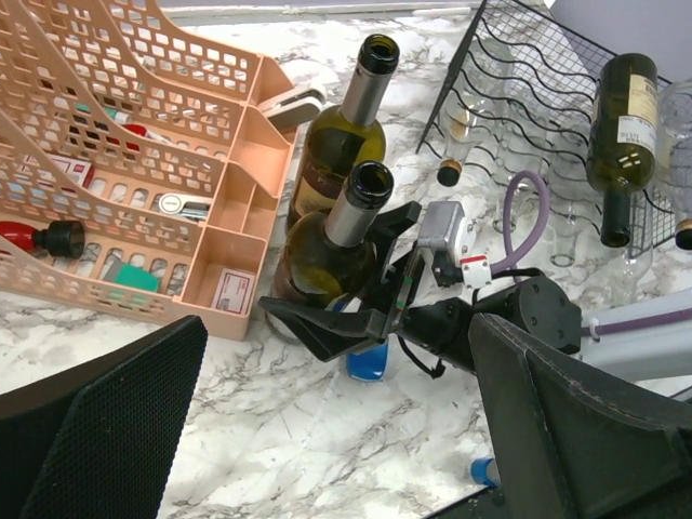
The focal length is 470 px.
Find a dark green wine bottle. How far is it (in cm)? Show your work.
Location: (325, 270)
Endpoints: (299, 220), (374, 245)
Size in pixels = √((374 - 299)² + (245 - 220)²) = 79 px
True size ≈ 5.9 cm
Distance = focal length · true size / size in pixels = 470 · 5.9 / 79 = 35.1 cm
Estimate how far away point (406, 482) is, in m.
0.496
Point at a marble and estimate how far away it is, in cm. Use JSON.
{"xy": [309, 443], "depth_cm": 48.7}
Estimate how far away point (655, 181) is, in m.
0.589
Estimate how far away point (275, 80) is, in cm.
59.3
